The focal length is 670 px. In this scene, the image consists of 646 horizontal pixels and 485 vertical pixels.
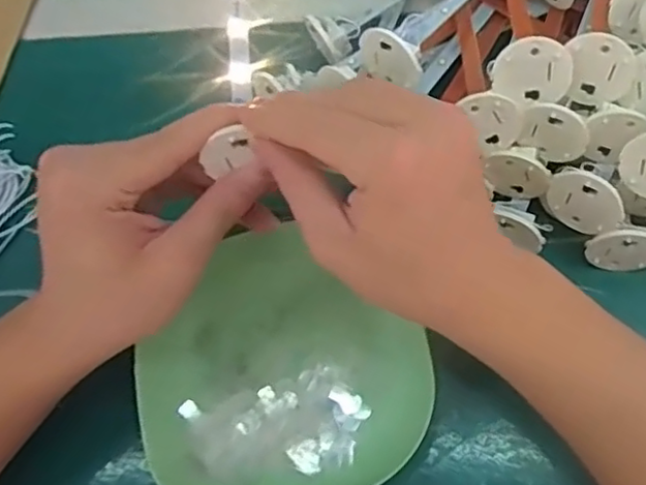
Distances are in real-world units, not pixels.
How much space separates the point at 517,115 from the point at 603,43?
0.170 ft

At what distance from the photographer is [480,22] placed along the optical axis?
398 mm

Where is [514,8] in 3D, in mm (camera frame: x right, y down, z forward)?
(109, -133, 367)

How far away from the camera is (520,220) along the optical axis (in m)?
0.334

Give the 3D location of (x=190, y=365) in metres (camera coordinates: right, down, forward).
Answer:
(-0.068, 0.066, 0.379)

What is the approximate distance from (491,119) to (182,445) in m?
0.225

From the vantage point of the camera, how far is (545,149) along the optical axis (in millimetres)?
334

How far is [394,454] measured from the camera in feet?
1.033

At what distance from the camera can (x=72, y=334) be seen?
31.0cm

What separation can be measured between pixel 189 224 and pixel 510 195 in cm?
16.6

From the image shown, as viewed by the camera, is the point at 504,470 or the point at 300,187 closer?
the point at 300,187

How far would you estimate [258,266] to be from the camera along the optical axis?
38.2 centimetres

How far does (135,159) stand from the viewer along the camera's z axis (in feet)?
0.958

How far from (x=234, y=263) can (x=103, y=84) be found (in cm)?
19.1

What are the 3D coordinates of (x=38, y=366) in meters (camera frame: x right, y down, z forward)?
(-0.118, 0.053, 0.315)

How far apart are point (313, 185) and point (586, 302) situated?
0.411ft

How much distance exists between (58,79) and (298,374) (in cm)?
26.7

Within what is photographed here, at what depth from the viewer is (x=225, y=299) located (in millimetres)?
383

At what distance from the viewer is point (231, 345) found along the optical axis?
0.377 metres
